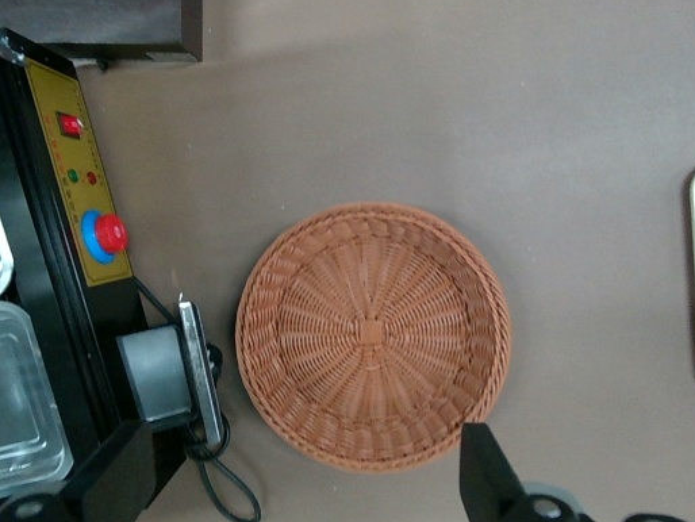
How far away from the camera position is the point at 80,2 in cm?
52.7

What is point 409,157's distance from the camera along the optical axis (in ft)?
1.943

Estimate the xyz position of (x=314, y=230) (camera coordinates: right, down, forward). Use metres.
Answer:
(-0.035, -0.032, 0.556)

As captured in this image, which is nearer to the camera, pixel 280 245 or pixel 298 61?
pixel 280 245

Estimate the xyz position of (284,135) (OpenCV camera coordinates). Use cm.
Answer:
(-7.2, -14.3, 59.9)

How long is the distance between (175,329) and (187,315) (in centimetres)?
5.8

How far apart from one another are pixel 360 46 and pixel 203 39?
0.179 m

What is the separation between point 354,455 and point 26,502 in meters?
0.510

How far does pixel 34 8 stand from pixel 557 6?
21.66 inches

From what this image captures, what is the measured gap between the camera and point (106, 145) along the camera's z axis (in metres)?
0.611

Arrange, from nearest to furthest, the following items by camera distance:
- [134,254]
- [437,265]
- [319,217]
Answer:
[319,217]
[437,265]
[134,254]

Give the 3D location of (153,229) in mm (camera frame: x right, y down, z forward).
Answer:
(-228, -37, 617)

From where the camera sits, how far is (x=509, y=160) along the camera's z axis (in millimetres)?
586

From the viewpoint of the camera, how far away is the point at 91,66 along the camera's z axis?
23.79 inches

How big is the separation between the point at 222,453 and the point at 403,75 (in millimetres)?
495

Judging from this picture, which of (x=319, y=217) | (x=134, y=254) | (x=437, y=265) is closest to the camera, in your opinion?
(x=319, y=217)

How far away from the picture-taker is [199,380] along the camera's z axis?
544 millimetres

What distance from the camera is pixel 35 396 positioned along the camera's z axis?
0.530 metres

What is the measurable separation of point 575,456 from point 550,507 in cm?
58.7

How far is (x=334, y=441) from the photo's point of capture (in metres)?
0.590

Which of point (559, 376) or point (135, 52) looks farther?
point (559, 376)

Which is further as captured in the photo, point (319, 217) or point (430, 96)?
point (430, 96)

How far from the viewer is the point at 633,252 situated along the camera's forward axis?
0.587 metres
